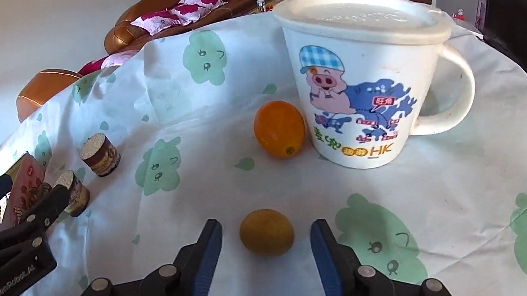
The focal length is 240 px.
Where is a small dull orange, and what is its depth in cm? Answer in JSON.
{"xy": [266, 232], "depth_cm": 11.2}
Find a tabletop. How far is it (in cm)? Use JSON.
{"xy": [436, 207], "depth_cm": 11.6}
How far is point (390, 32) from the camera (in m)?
0.07
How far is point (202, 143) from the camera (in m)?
0.19
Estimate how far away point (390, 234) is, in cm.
11.6
